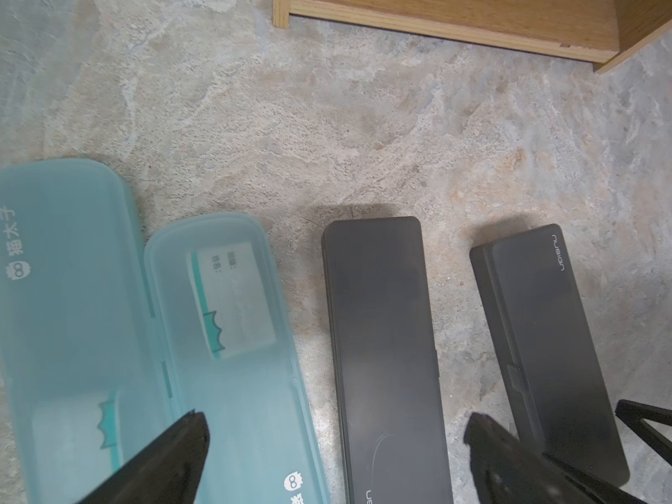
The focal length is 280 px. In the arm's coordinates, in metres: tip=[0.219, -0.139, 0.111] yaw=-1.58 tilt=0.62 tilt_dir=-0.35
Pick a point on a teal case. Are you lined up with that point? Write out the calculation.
Teal case: at (137, 334)
Spot straight below the gripper: (304, 358)
Error right in the image ≈ -0.098 m
Error up in the image ≈ 0.020 m
Image right, in the arm's axes = (cos(yaw), sin(yaw)) = (cos(-1.58), sin(-1.58)) = (-0.009, -1.000)
Image up, in the arm's axes = (-sin(yaw), cos(yaw)) = (1.000, -0.009)
Move = error right · image right + error up · image up = -0.098 · (-0.009, -1.000) + 0.020 · (1.000, -0.009) = (0.021, 0.098) m
Goal = tip + move = (0.219, -0.139) + (0.021, 0.098) = (0.240, -0.041) m
Length of the move = √(0.021² + 0.098²) = 0.100 m
Lined up (within 0.02 m)? 0.100 ≥ 0.02, so no
